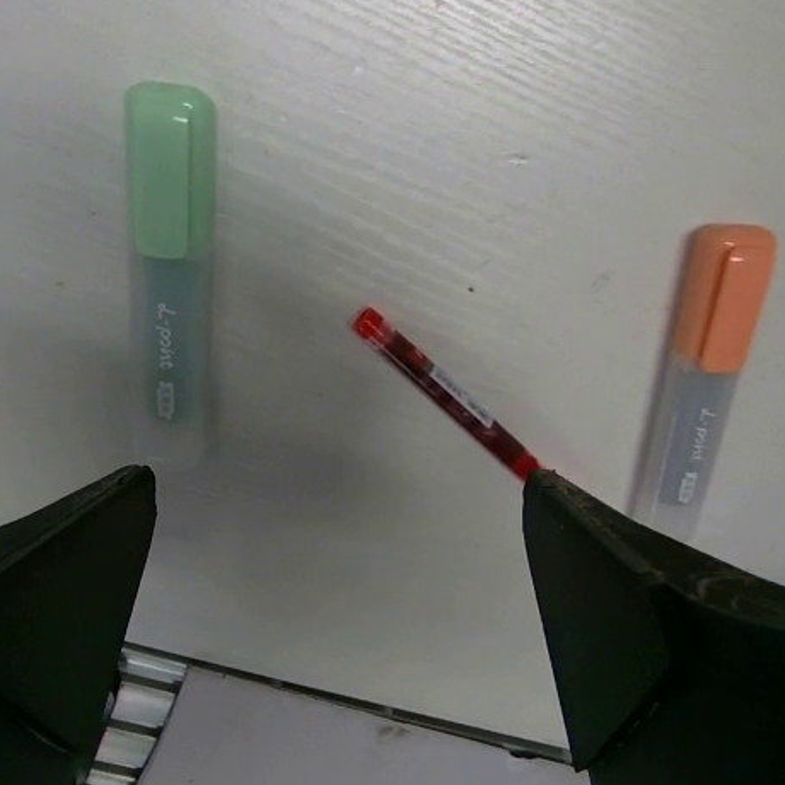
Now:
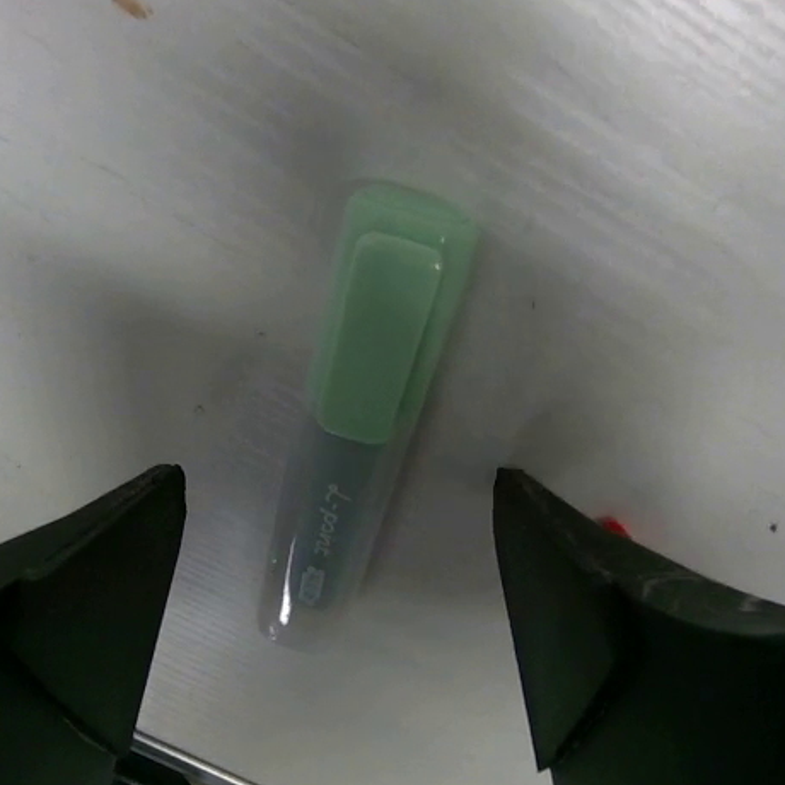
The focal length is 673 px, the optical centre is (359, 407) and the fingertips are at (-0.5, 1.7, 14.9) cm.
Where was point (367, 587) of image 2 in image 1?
[215, 396]
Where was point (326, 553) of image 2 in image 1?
[170, 366]
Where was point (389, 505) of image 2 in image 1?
[213, 331]
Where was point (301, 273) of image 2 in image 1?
[108, 157]
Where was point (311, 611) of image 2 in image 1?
[171, 424]
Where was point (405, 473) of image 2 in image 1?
[217, 301]
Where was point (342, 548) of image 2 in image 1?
[181, 358]
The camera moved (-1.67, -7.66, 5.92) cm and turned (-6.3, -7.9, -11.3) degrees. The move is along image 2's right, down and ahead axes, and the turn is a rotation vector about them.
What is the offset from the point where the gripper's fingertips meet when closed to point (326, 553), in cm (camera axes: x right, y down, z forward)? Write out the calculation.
Same point in image 1: (170, 366)
Lens distortion: small
Without the rotation = (170, 366) rotated by (6.3, 7.9, 11.3) degrees = (283, 266)
Shift in y = 266 - 553 = -287 px
Pixels from centre = 266 - 407 = -141 px
Depth = (focal length * move down - pixels from centre * move ahead) / shift = (673 * (-7.66) - (-141) * 5.92) / (-287) = (-5155.18 - (-834.72)) / (-287) = -4320.46 / (-287) = 15.1 cm
Right of the camera = (x - centre x) * depth / focal length = (326 - 359) * 15.1 / 673 = -0.7 cm
Down from the camera = (y - centre y) * depth / focal length = (553 - 407) * 15.1 / 673 = 3.3 cm
Offset = (right, down, depth) - fingertips = (-0.7, 3.3, 15.1) - (-0.5, 1.7, 14.9) = (-0.2, 1.6, 0.2) cm
Would the fingertips close on that exact spot? maybe
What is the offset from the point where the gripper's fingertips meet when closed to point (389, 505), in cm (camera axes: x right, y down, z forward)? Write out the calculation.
Same point in image 1: (213, 331)
Lens distortion: small
Without the rotation = (213, 331) rotated by (6.3, 7.9, 11.3) degrees = (330, 239)
Shift in y = 239 - 505 = -266 px
Pixels from centre = 239 - 407 = -168 px
Depth = (focal length * move down - pixels from centre * move ahead) / shift = (673 * (-7.66) - (-168) * 5.92) / (-266) = (-5155.18 - (-994.56)) / (-266) = -4160.62 / (-266) = 15.6 cm
Right of the camera = (x - centre x) * depth / focal length = (389 - 359) * 15.6 / 673 = 0.7 cm
Down from the camera = (y - centre y) * depth / focal length = (505 - 407) * 15.6 / 673 = 2.3 cm
Offset = (right, down, depth) - fingertips = (0.7, 2.3, 15.6) - (-0.5, 1.7, 14.9) = (1.2, 0.6, 0.7) cm
Would the fingertips close on that exact spot? yes
